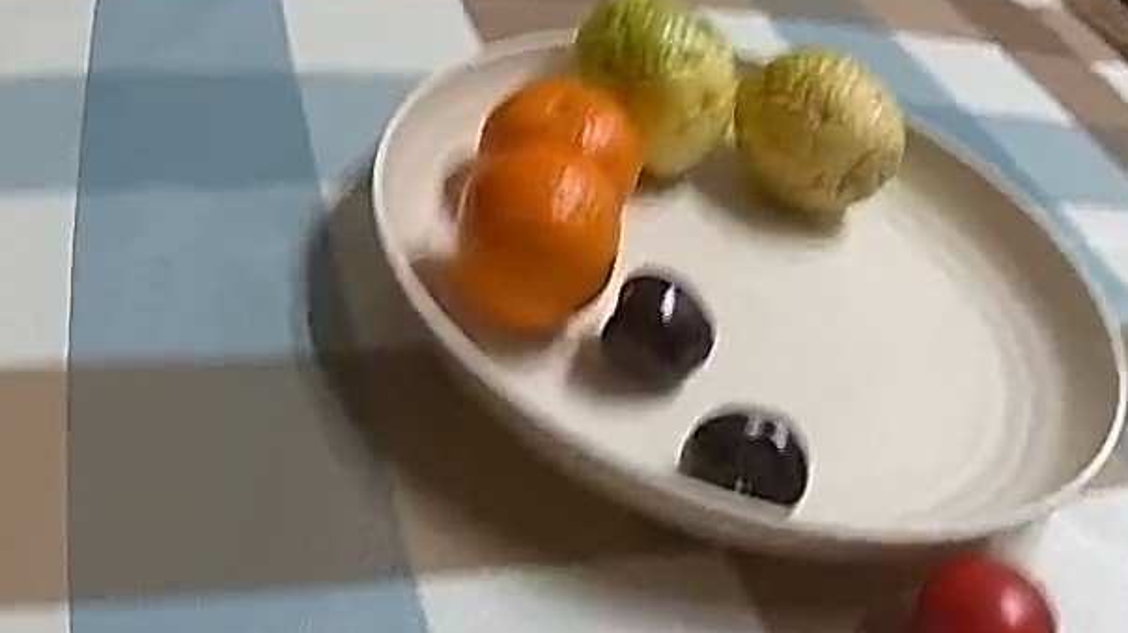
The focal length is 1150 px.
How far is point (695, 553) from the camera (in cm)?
27.1
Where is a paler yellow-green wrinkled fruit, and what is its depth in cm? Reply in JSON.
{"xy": [815, 112], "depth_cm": 35.6}
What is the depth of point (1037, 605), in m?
0.242
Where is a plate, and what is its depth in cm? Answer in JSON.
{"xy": [949, 374], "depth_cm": 34.0}
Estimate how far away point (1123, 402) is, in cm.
30.3
